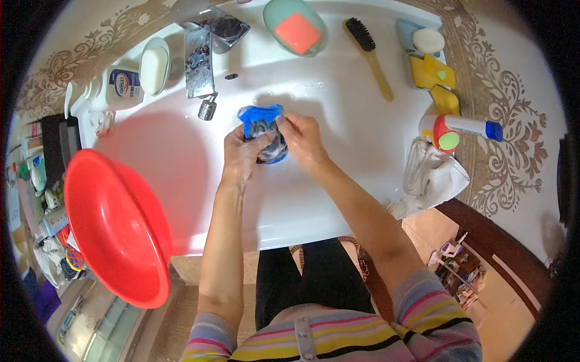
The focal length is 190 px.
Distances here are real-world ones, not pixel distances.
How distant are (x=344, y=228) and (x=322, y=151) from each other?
0.18 meters

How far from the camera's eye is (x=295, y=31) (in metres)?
0.22

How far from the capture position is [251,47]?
267 millimetres

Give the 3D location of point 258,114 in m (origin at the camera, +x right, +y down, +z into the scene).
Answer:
(-0.055, -0.123, 0.324)

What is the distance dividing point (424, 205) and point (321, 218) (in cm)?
24.0

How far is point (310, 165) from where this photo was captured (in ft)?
1.03

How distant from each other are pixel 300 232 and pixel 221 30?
0.38 m

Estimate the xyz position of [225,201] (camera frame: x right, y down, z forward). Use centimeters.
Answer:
(-10.2, 3.4, 28.5)

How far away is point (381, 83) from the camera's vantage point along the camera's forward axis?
12.05 inches

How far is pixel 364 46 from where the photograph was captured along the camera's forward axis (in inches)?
10.42

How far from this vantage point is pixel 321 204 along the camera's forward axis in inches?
16.33

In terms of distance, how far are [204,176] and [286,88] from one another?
12.52 inches

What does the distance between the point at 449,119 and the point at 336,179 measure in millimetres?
269

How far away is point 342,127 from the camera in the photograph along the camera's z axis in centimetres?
42.5

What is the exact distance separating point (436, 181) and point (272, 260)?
24.08 inches

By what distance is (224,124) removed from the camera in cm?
44.0

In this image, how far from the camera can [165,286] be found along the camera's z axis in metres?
0.24

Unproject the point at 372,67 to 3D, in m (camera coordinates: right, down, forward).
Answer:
(0.166, -0.226, 0.293)
